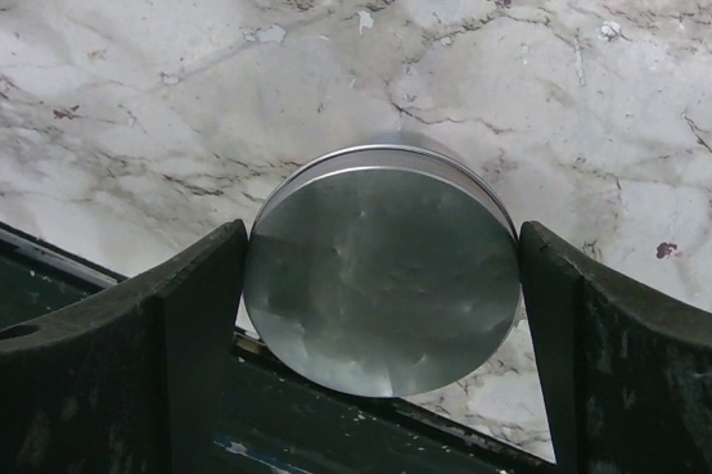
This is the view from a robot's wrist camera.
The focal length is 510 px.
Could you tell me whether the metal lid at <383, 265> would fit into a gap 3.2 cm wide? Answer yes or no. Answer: No.
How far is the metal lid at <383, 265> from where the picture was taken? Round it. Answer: 14 cm.
